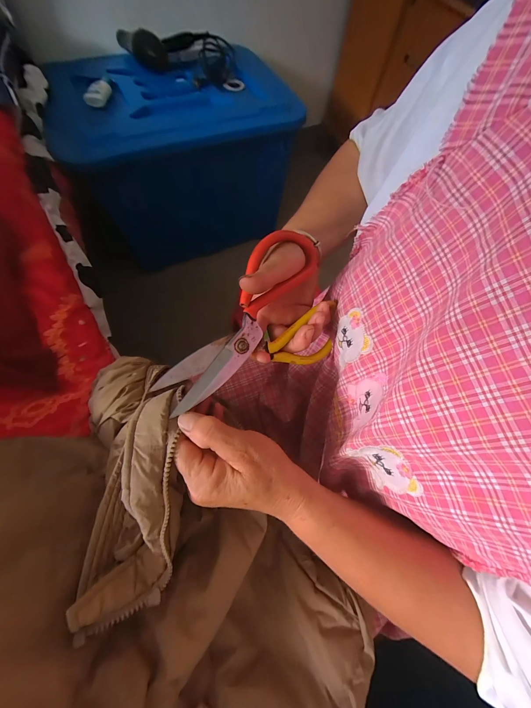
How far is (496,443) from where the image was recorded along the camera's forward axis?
145 mm

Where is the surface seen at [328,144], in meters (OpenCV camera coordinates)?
(0.302, -0.999, 1.241)

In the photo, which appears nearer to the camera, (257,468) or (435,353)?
(435,353)

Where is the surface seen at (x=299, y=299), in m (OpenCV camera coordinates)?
(0.038, -0.062, 0.294)

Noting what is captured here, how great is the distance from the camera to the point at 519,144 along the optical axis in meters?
0.145

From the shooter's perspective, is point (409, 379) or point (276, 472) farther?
point (276, 472)

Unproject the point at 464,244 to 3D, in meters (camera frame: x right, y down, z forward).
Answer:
(0.131, -0.072, 0.171)

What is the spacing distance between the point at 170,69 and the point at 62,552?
50.02 inches

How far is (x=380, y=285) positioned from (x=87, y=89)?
101.2 centimetres

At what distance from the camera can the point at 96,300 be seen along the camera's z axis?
1.676 feet

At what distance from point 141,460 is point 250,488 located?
0.267 feet

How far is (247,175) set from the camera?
94.3 cm

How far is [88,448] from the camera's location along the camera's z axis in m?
0.293

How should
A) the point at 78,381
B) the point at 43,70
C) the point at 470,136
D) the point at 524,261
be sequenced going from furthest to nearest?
1. the point at 43,70
2. the point at 78,381
3. the point at 470,136
4. the point at 524,261

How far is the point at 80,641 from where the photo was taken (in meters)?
0.185

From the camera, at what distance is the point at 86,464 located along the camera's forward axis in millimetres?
277

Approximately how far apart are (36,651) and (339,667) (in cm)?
27.3

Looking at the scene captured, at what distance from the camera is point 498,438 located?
0.474ft

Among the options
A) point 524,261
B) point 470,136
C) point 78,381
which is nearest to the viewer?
point 524,261

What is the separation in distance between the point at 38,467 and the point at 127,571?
13.6 cm

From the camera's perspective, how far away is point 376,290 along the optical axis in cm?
22.7

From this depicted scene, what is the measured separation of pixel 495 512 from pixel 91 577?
29.3 cm

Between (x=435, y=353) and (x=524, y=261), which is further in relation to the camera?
(x=435, y=353)
